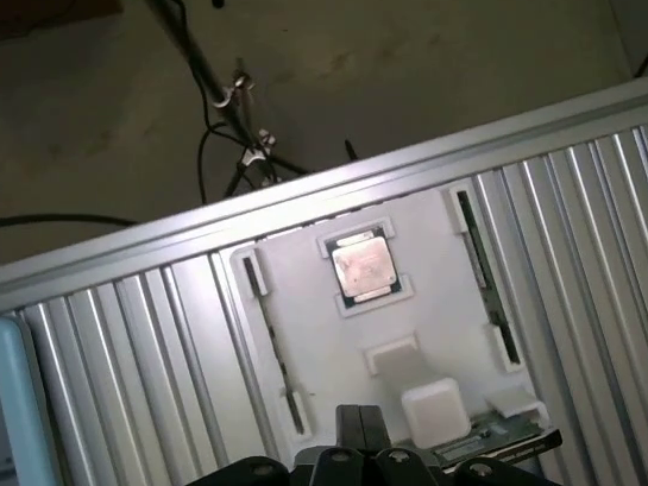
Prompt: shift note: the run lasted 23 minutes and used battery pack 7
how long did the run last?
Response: the run lasted 23 minutes.

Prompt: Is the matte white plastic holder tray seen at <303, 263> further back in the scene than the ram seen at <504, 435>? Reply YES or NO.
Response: YES

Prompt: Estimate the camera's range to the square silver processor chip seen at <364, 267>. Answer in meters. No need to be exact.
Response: 0.35 m

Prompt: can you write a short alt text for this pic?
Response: a black gripper over a white tray of computer parts set on a ribbed silver surface.

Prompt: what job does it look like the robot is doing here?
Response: handling or sorting computer parts in a tray

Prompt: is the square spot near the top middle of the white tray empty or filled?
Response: it's filled, with a square silver chip sitting in it.

